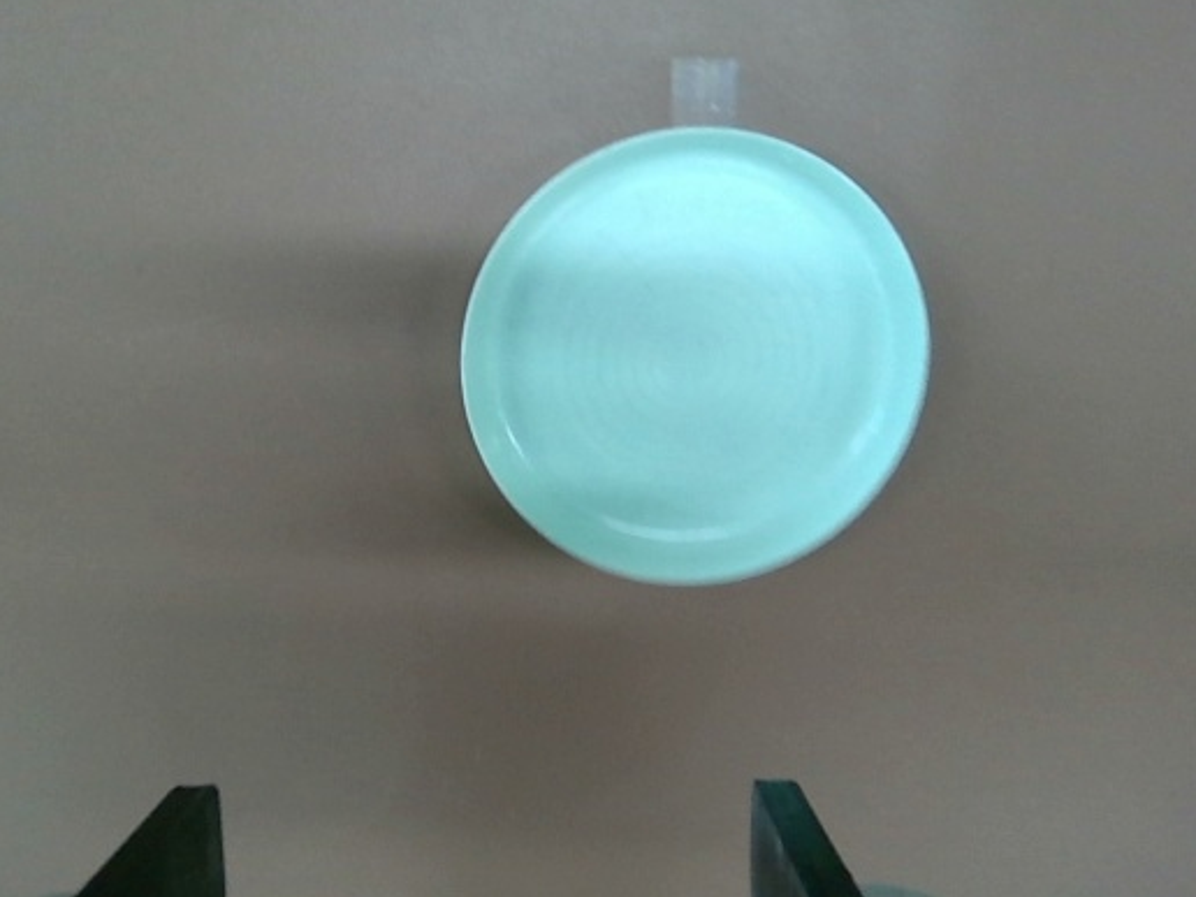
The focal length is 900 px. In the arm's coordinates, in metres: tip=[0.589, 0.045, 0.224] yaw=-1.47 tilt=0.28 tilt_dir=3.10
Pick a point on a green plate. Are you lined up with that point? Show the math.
Green plate: pixel (694, 348)
Spot straight below the gripper: (540, 416)
Offset right in the image ≈ 0.063 m
Offset up in the image ≈ 0.028 m
Image right, in the arm's axes = (cos(yaw), sin(yaw)) = (cos(-1.47), sin(-1.47)) = (0.101, -0.995)
Image up, in the arm's axes = (-sin(yaw), cos(yaw)) = (0.995, 0.101)
Move = offset right · image right + offset up · image up = 0.063 · (0.101, -0.995) + 0.028 · (0.995, 0.101) = (0.034, -0.060) m
Goal = tip + move = (0.589, 0.045) + (0.034, -0.060) = (0.623, -0.015) m
Length of the move = √(0.034² + (-0.060)²) = 0.069 m
Lined up (within 0.02 m)? 0.069 ≥ 0.02, so no
